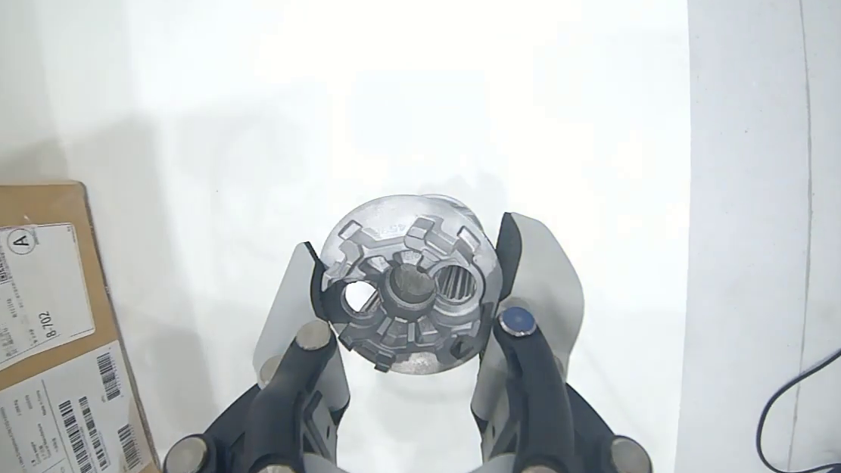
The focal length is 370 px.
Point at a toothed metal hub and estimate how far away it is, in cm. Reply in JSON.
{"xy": [424, 253], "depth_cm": 10.0}
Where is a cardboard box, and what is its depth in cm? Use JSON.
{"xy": [54, 455], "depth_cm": 19.5}
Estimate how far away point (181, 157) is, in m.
0.21
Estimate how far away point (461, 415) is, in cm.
21.4
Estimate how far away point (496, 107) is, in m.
0.18
